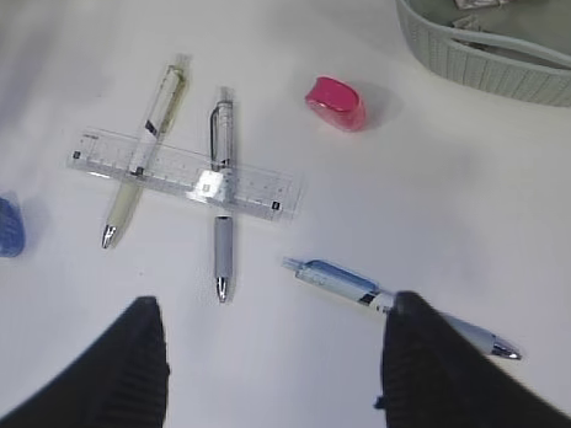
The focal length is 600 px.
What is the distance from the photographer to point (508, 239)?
1.227 feet

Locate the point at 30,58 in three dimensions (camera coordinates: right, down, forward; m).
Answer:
(-0.198, -0.121, 0.463)

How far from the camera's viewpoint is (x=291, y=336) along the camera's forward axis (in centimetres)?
38.6

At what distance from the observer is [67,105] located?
44.9 cm

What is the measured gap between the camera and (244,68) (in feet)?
1.409

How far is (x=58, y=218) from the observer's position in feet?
1.414

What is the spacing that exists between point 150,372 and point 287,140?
31.7cm

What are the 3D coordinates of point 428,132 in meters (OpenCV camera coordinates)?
(0.094, -0.054, 0.396)

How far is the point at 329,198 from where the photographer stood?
399mm

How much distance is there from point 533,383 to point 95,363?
0.324 m

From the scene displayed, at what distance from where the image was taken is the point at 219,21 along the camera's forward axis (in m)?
0.441

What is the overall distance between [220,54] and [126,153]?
9.9 cm

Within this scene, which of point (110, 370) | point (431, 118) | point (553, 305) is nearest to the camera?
point (110, 370)

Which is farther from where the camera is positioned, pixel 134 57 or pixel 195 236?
pixel 134 57

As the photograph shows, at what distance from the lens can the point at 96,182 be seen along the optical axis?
0.431 metres

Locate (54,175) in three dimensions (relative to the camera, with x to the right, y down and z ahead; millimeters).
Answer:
(-168, -28, 438)

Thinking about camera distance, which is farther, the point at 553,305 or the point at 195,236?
the point at 195,236

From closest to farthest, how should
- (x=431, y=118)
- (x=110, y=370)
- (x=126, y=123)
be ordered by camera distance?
(x=110, y=370), (x=431, y=118), (x=126, y=123)

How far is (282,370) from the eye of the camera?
1.254 feet

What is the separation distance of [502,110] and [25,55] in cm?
35.5

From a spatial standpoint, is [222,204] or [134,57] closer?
[222,204]

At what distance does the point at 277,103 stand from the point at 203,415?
21.1 centimetres

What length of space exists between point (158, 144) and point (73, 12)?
13.8cm
